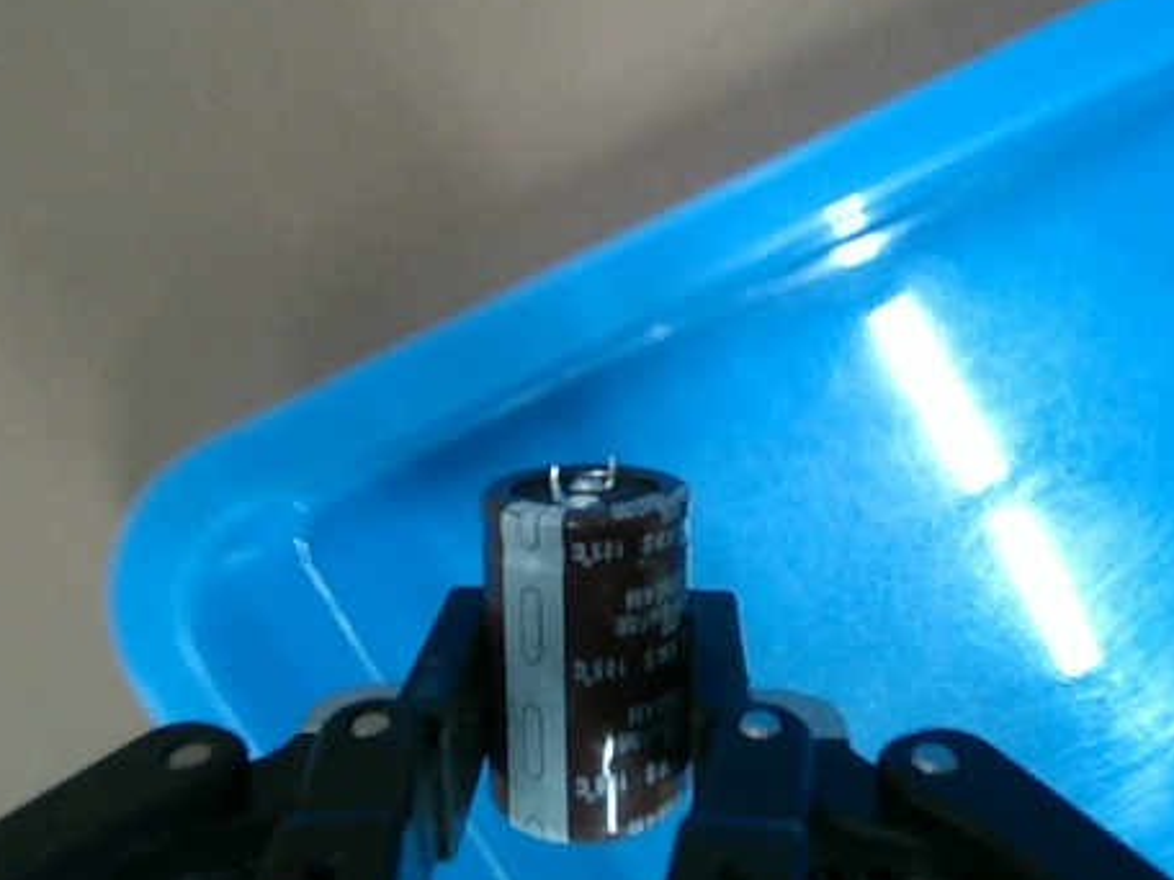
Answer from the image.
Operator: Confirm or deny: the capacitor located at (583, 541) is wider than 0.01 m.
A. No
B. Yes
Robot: B
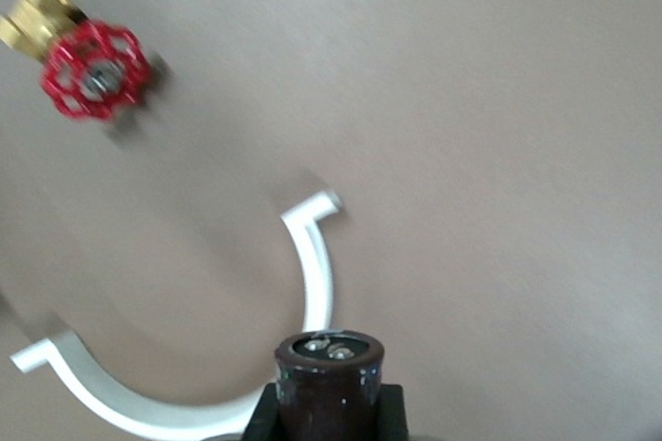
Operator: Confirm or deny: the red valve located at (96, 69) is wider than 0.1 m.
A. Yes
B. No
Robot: B
